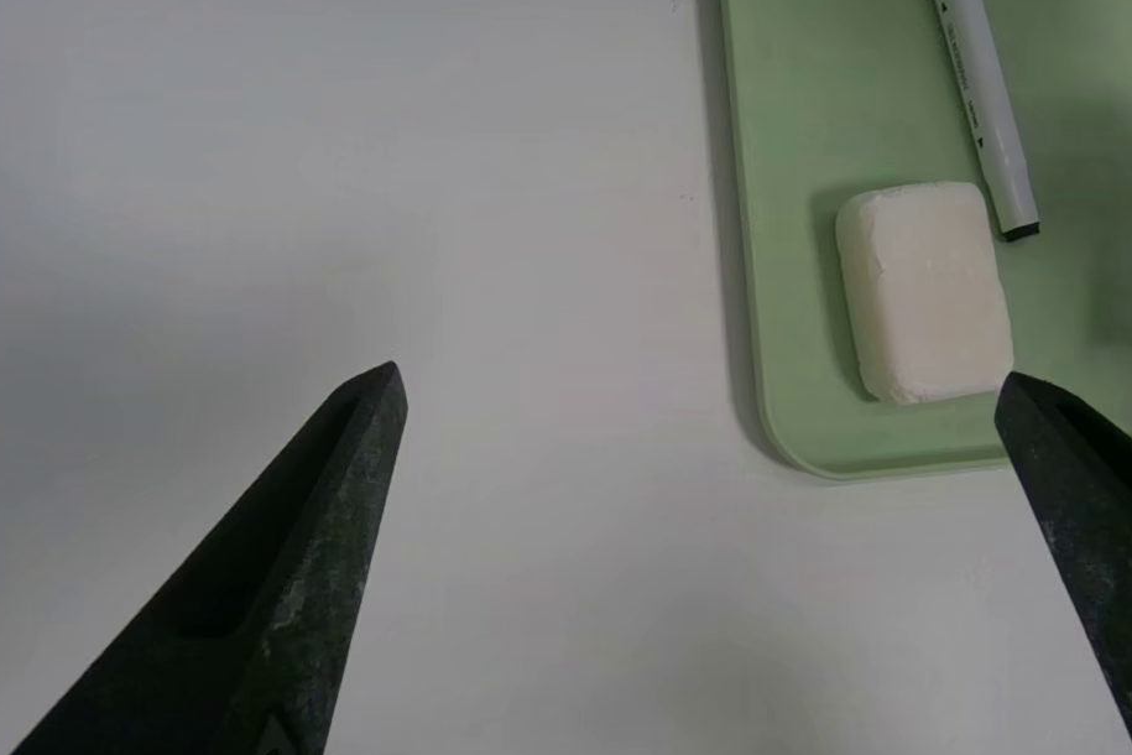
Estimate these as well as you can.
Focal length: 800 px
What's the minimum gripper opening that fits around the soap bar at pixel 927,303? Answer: 6.1 centimetres
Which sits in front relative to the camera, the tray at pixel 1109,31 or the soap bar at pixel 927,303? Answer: the soap bar
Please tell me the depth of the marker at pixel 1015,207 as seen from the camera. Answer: 34.0 centimetres
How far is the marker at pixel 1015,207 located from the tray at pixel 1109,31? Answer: 12.2 centimetres
